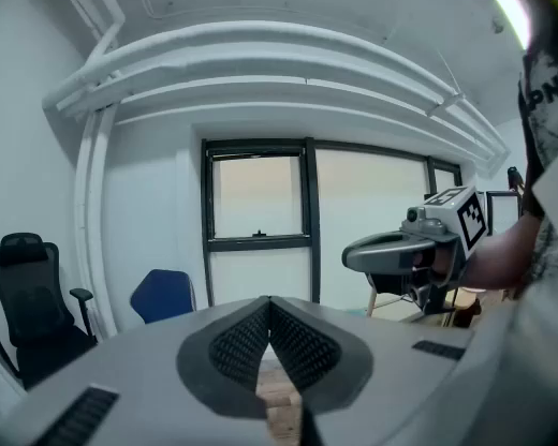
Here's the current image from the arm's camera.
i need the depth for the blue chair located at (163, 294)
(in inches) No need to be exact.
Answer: about 29 inches
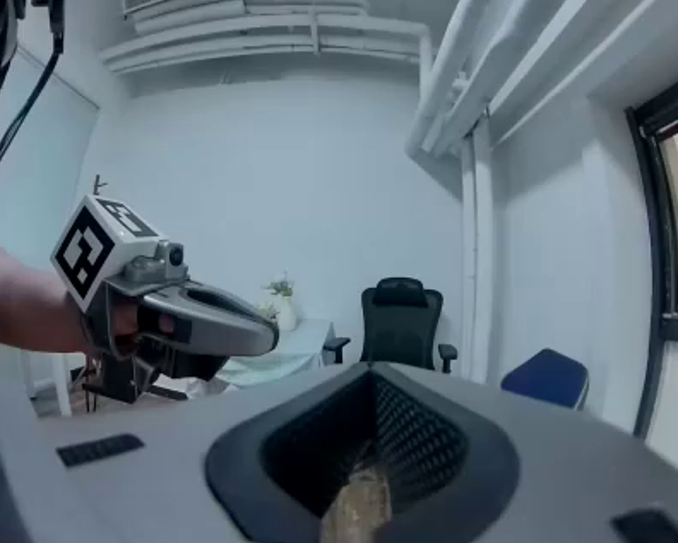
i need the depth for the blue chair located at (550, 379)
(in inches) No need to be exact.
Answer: about 27 inches
